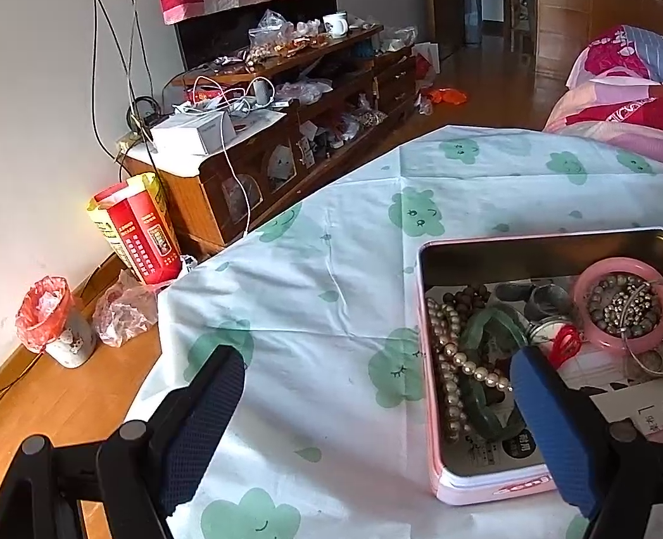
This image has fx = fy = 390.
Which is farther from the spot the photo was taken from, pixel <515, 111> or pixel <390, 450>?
pixel <515, 111>

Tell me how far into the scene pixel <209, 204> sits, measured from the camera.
107.9 centimetres

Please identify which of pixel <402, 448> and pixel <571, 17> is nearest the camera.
pixel <402, 448>

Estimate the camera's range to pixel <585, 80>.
112.9 centimetres

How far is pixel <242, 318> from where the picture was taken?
26.5 centimetres

